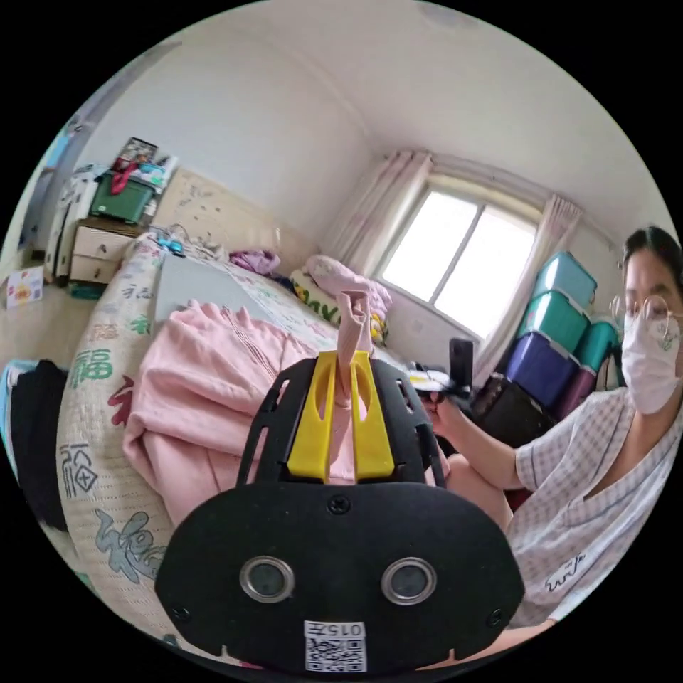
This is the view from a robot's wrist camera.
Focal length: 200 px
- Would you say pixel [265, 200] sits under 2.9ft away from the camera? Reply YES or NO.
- NO
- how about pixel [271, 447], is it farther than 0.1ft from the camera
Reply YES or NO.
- YES
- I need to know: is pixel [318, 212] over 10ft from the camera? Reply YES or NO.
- NO
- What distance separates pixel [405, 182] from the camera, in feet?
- About 5.7ft from the camera.
